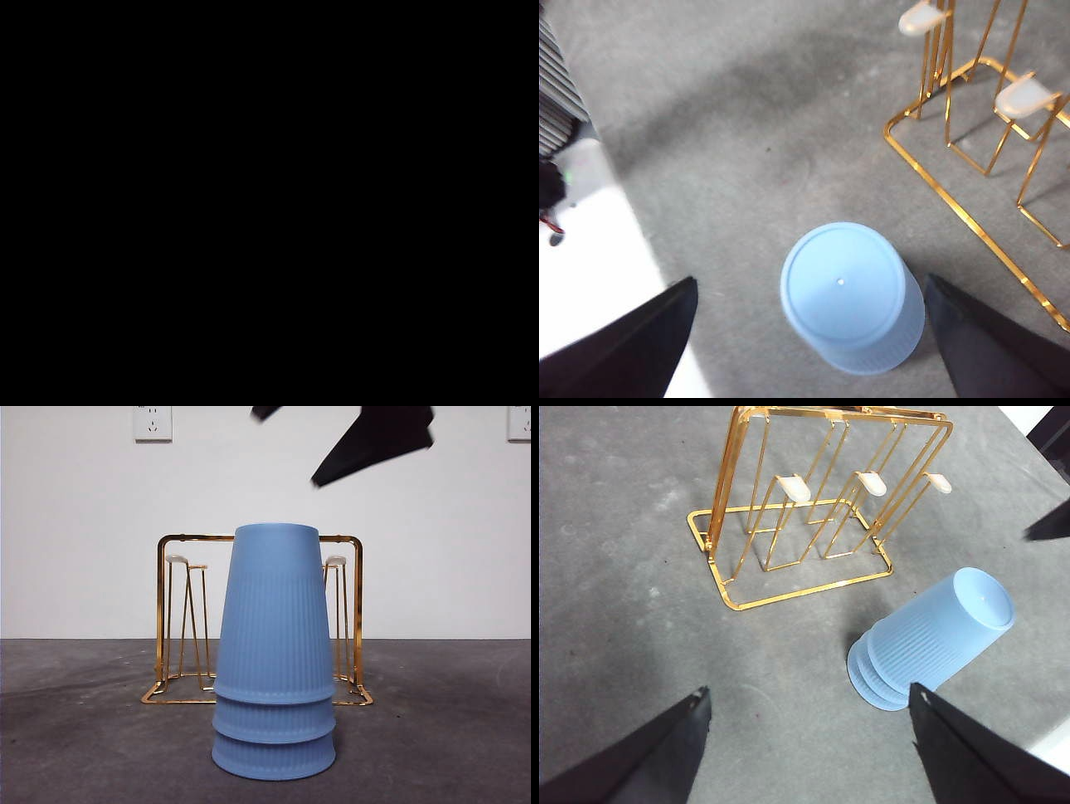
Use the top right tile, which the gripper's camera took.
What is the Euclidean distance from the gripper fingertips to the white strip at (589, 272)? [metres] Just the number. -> 0.338
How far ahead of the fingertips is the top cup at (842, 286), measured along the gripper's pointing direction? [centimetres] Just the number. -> 7.2
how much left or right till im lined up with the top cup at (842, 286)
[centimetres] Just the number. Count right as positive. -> 1.7
